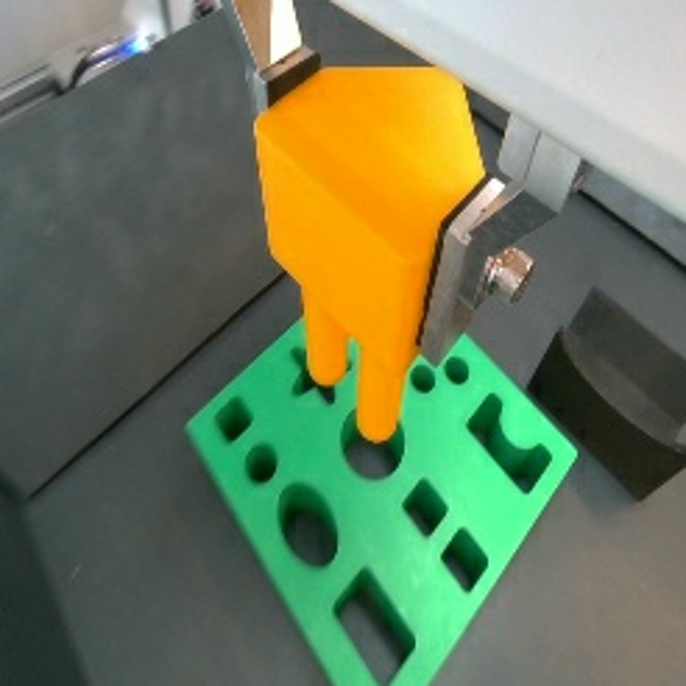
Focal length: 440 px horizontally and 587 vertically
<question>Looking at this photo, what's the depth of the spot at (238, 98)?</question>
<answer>Around 0.647 m</answer>
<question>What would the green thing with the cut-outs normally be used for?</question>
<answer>It is used for fitting matching pegs or shaped pieces into its holes.</answer>
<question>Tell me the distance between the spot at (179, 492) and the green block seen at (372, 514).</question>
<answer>Around 0.180 m</answer>
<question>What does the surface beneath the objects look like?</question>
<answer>It is a plain, dark grey, flat surface.</answer>
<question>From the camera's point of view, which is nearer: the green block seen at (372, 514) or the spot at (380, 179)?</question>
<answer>The spot at (380, 179)</answer>
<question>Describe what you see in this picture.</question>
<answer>Metal gripper fingers hold an orange block with two rounded prongs above a green board with variously shaped holes, with a dark curved block off to the right.</answer>
